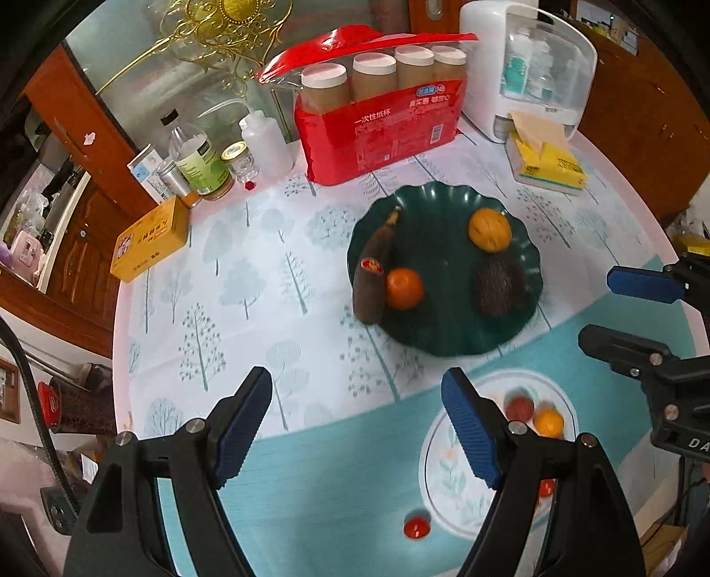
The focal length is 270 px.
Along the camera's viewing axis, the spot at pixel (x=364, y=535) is 0.214 metres out.
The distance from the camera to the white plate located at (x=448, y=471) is 0.233 metres.
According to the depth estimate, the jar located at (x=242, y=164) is 0.417 metres from the camera.
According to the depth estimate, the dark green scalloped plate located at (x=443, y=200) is 0.345 metres from the camera.
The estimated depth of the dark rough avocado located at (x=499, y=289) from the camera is 0.247 metres.
